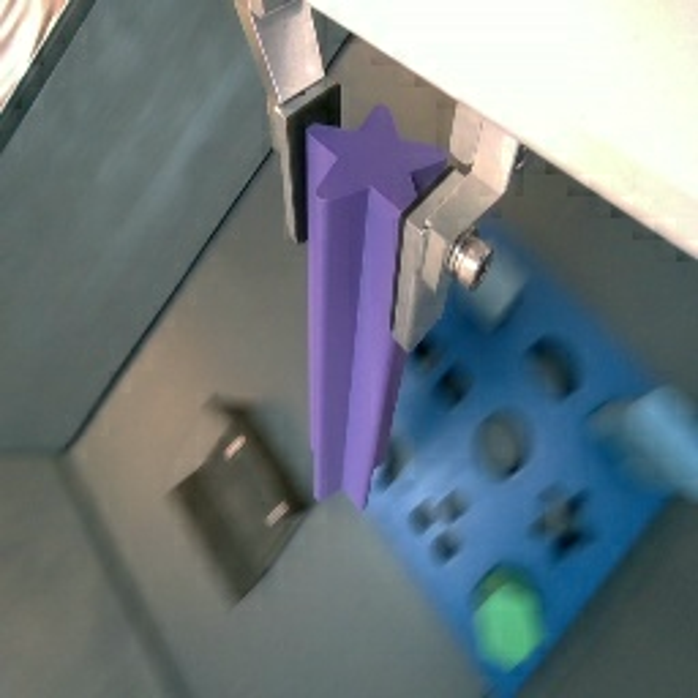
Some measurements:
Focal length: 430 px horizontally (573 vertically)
Question: Where along the depth axis is the blue board at (543, 451), counting from the camera?
Answer: 0.358 m

Question: Need the closer of the dark fixture at (241, 492) and the spot at pixel (683, 421) to the camera.
Answer: The spot at pixel (683, 421)

Question: How far away from the viewer does the spot at pixel (107, 636) sit?
Answer: 0.475 m

